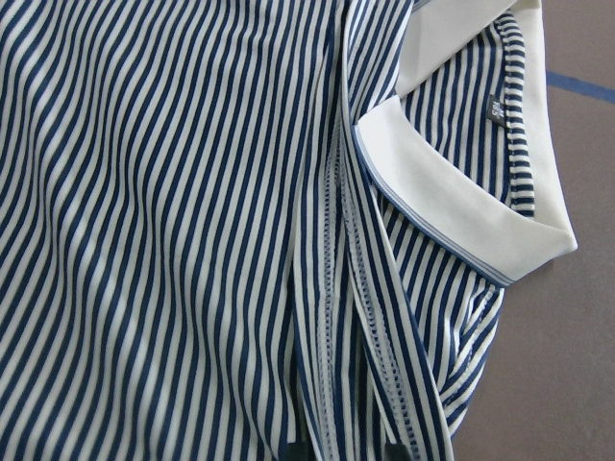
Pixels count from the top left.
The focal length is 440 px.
### does the spot at [391, 27] sit closer to the lens than the spot at [237, 288] does
Yes or no?
No

### What's the distance from my viewpoint to the spot at [536, 362] in metres? Round it.
0.21

### What's the camera's distance to the spot at [282, 438] in metres? Round it.
0.18

### Which sits in front relative to the camera, the spot at [169, 102] or the spot at [61, 315]?
spot at [61, 315]

### How far do you reckon the spot at [237, 288] is from the spot at [158, 173] in metres? Round it.
0.07

### Depth reading at the spot at [158, 173] in metres? Round it.
0.21

